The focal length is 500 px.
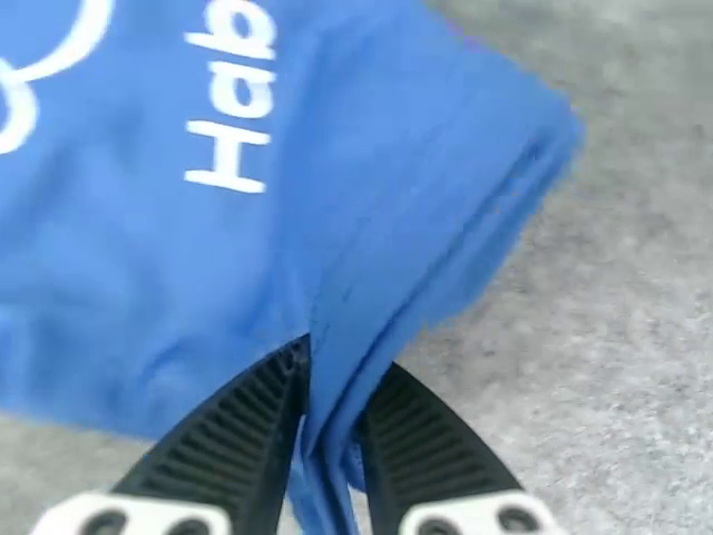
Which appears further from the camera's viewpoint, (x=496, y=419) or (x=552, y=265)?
(x=496, y=419)

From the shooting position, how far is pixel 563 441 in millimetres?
199

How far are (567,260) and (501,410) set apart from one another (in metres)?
0.064

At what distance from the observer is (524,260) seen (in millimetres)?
167

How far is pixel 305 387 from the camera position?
118mm

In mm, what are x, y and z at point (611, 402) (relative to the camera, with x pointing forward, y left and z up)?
(192, -92, -51)

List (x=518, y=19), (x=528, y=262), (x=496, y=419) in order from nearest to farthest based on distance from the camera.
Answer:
(x=518, y=19)
(x=528, y=262)
(x=496, y=419)

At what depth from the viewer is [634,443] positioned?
0.200 metres

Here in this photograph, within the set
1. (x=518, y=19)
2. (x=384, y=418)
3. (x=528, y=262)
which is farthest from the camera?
(x=528, y=262)

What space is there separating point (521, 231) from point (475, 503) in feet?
0.346

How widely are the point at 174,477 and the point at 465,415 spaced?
132 mm

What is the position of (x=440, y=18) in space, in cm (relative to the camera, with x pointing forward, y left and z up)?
(13.4, -1.9, 6.6)

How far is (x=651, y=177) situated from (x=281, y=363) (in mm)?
126

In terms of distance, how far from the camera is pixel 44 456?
196mm

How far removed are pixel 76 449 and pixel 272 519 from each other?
14.2 centimetres

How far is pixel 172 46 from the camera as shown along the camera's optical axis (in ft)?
0.445

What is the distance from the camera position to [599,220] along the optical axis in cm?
16.2

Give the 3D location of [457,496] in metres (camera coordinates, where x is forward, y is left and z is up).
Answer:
(0.080, -0.014, -0.036)

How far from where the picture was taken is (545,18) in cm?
13.8

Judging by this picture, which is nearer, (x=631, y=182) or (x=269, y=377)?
(x=269, y=377)

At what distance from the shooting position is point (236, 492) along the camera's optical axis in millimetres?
81

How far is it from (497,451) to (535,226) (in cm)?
9.4

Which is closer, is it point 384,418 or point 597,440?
point 384,418
